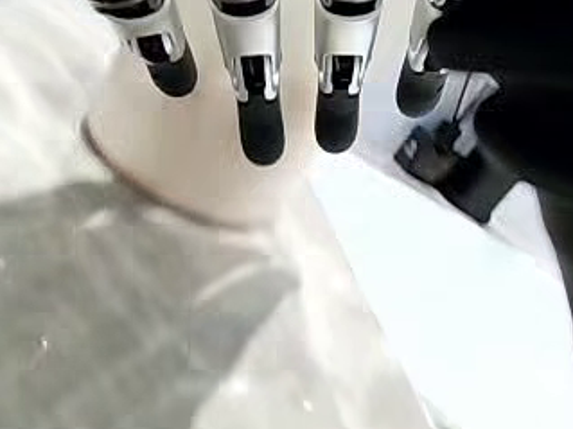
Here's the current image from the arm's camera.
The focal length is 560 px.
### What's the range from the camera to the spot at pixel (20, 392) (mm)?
130mm

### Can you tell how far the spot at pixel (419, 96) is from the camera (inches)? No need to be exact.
7in

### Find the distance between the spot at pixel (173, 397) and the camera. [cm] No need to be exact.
15cm

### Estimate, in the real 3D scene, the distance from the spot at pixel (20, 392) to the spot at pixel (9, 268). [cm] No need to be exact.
4cm

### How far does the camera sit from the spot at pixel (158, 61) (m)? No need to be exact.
0.14m

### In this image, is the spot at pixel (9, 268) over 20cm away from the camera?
no

